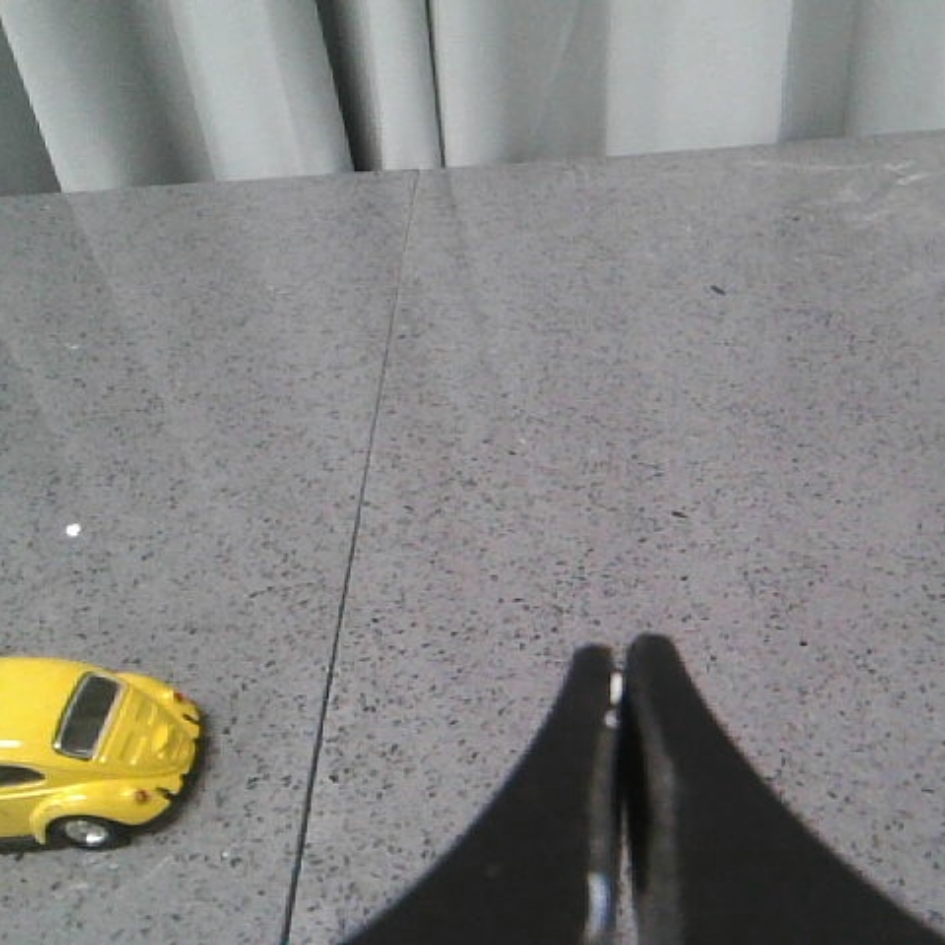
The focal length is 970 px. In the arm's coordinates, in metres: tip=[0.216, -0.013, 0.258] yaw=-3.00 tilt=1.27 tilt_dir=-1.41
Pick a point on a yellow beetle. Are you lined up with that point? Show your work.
Yellow beetle: at (95, 747)
Spot straight below the gripper: below the image
Offset right in the image ≈ -0.154 m
Offset up in the image ≈ 0.087 m
Image right, in the arm's axes = (cos(yaw), sin(yaw)) = (cos(-3.00), sin(-3.00)) = (-0.990, -0.141)
Image up, in the arm's axes = (-sin(yaw), cos(yaw)) = (0.141, -0.990)
Move = offset right · image right + offset up · image up = -0.154 · (-0.990, -0.141) + 0.087 · (0.141, -0.990) = (0.165, -0.064) m
New position = tip + move = (0.216, -0.013) + (0.165, -0.064) = (0.381, -0.077) m
Distance to move = √(0.165² + (-0.064)²) = 0.177 m
Lined up (within 0.02 m)? 0.177 ≥ 0.02, so no
